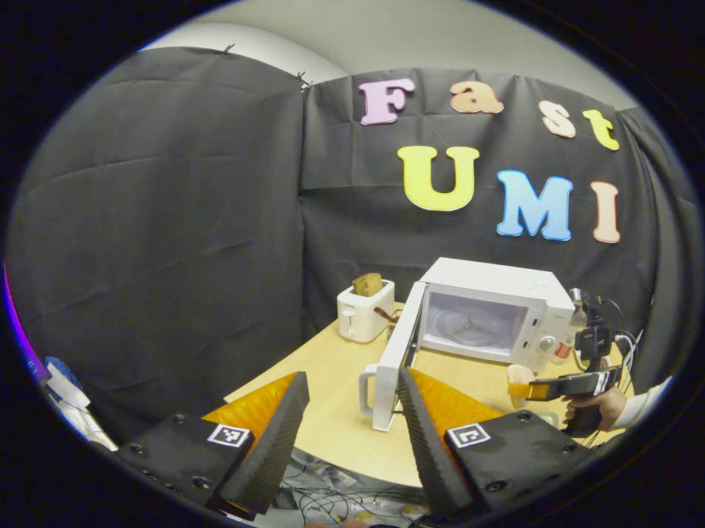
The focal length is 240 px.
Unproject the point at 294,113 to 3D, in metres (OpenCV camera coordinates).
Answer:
(-0.321, -0.945, 1.011)

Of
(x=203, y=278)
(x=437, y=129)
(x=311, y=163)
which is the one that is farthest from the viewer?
(x=311, y=163)

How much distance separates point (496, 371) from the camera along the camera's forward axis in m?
0.52

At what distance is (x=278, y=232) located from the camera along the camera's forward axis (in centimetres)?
104.4

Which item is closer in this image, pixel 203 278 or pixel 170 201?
pixel 170 201

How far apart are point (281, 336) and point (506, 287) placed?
100.4 centimetres

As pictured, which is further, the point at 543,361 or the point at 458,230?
the point at 458,230

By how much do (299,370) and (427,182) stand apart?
93.1 centimetres

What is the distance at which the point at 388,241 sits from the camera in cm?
103.4

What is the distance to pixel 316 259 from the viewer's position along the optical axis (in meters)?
1.18

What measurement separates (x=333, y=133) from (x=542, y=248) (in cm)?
118.8

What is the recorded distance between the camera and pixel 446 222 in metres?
0.93

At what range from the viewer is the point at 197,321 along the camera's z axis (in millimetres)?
706

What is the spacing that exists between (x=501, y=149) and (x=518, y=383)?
990mm

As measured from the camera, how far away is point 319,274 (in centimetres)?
119.4

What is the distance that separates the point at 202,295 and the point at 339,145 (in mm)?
987

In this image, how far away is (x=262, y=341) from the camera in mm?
977

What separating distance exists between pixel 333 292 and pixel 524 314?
0.91m

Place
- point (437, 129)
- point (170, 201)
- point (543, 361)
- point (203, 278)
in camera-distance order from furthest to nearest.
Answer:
point (437, 129)
point (203, 278)
point (170, 201)
point (543, 361)

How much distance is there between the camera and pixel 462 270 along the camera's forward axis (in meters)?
0.68

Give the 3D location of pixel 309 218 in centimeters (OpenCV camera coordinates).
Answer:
(-21.6, -26.3, 114.8)

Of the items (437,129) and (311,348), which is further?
(437,129)

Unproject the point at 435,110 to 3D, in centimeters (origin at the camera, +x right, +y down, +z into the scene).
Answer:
(38.9, -82.8, 82.9)
